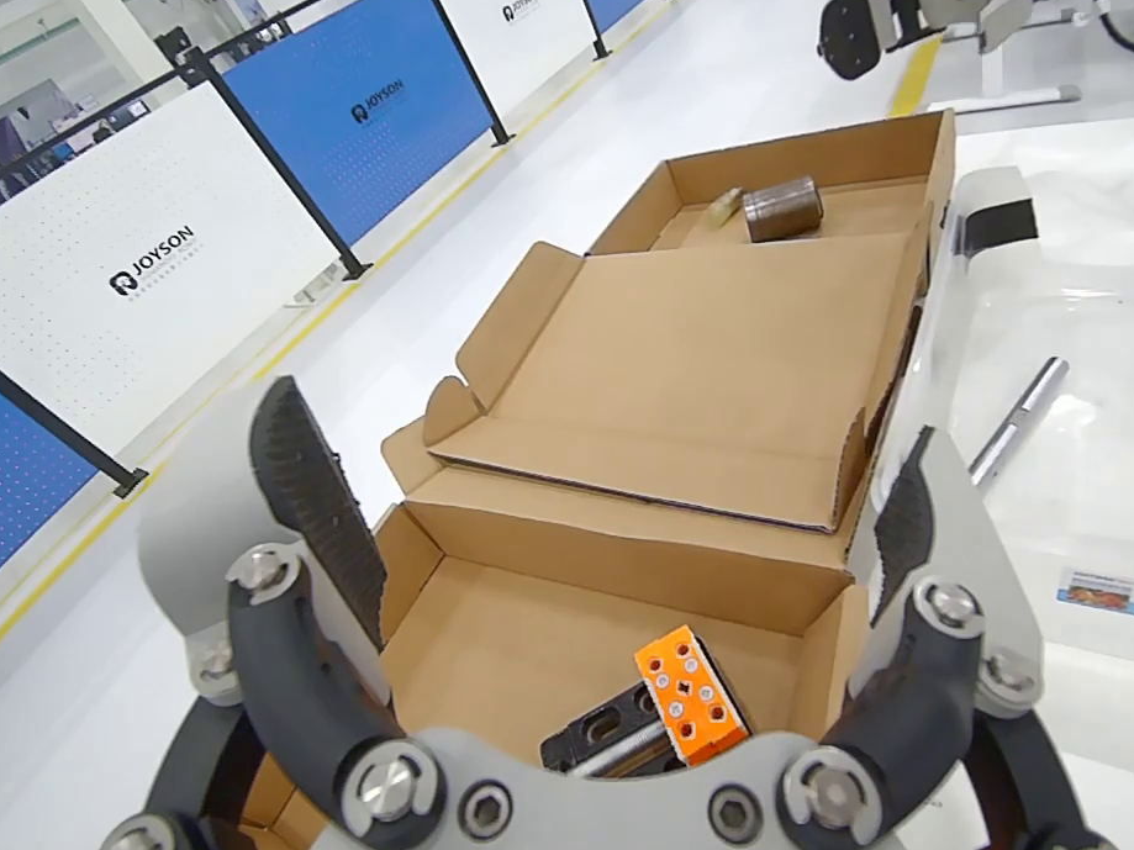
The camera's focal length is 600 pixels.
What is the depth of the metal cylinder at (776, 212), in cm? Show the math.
Actual size ≈ 6.7 cm
Opposite edges: (747, 221), (820, 200)
Size in pixels = √((820 - 747)² + (221 - 200)²) = 76 px
Depth = focal length · actual size / size in pixels = 600 · 6.7 / 76 = 52.9 cm
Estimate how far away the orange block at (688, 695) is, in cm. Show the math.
Actual size ≈ 3.2 cm
Opposite edges: (659, 711), (720, 680)
Size in pixels = √((720 - 659)² + (711 - 680)²) = 68 px
Depth = focal length · actual size / size in pixels = 600 · 3.2 / 68 = 28.2 cm
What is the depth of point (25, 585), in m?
2.143
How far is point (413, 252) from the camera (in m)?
3.035
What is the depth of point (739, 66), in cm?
320.6
